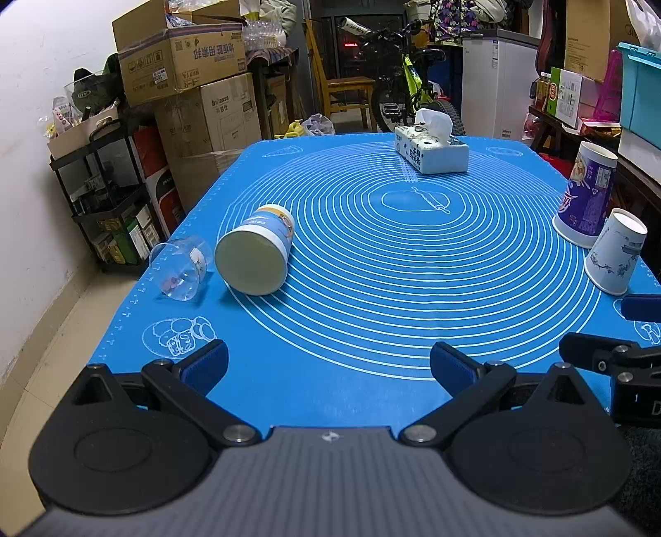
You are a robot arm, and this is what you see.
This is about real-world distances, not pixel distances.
A straight line from the spot at pixel <169, 149> to the spot at pixel <243, 265> would be 102.8 cm long.
The distance separating the spot at pixel <488, 171> and the spot at pixel <68, 279> is roughly 149.0 cm.
The distance from the camera to the spot at pixel <169, 149> comes out to 101.0 cm.
Measured from the camera, the farther of the spot at pixel <243, 265> and the spot at pixel <68, 279> is the spot at pixel <68, 279>.
Comparing how far the spot at pixel <307, 31> and the spot at pixel <579, 186> are from the camera, the farther is the spot at pixel <307, 31>.
